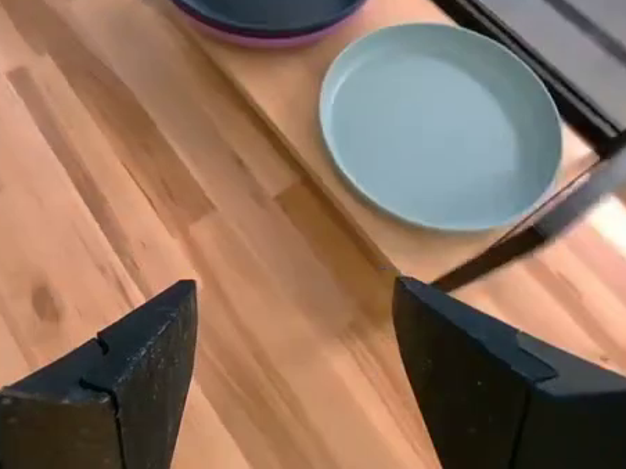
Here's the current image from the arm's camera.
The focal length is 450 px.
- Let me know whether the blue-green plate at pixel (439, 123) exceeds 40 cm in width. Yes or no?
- No.
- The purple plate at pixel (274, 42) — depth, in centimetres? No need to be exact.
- 37 cm.
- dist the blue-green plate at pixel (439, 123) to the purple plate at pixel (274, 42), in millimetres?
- 149 mm.
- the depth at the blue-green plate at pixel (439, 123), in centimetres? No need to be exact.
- 36 cm.
